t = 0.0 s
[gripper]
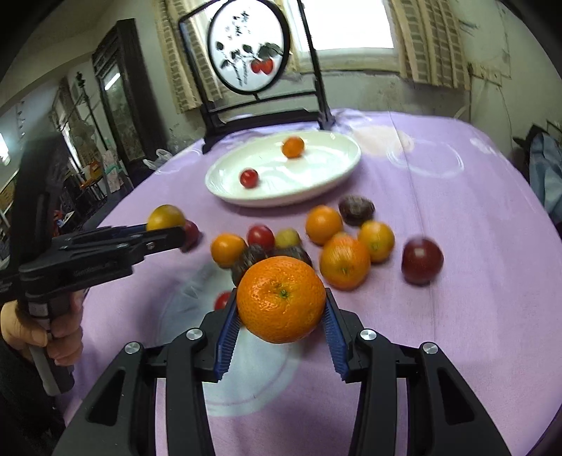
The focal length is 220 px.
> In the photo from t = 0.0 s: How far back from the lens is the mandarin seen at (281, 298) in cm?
9.3 cm
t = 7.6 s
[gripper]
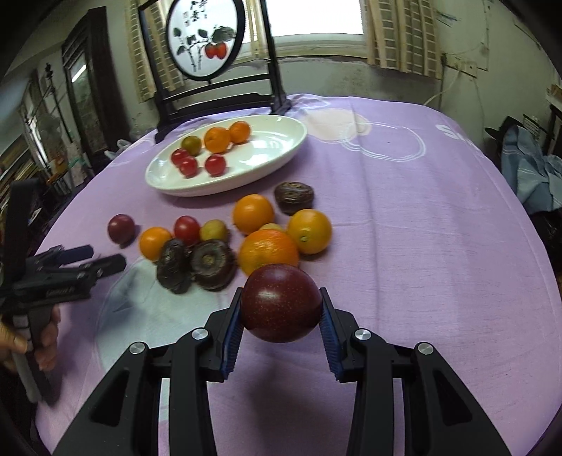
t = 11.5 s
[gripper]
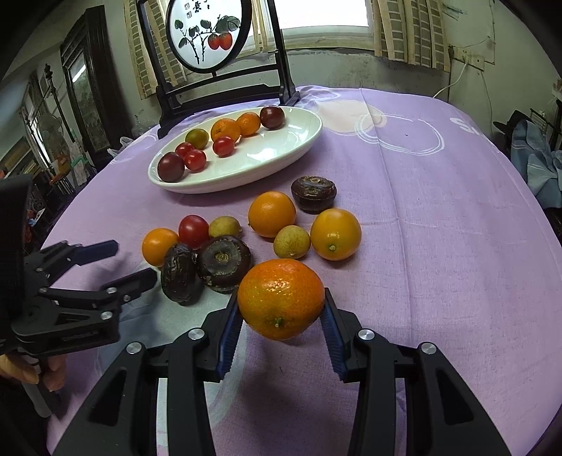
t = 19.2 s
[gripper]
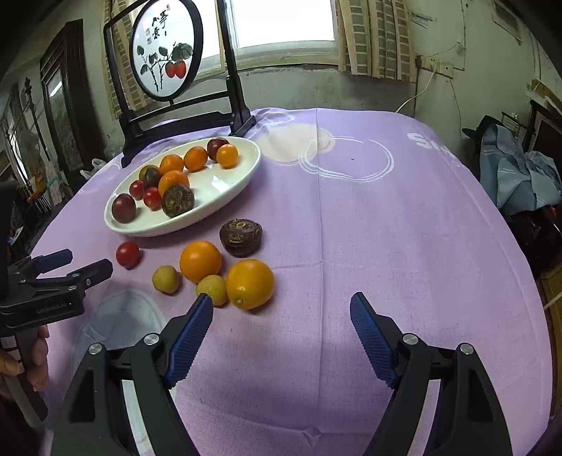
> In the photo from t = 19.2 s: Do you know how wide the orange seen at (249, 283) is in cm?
3.7 cm
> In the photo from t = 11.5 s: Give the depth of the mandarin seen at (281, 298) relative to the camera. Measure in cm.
9.2 cm
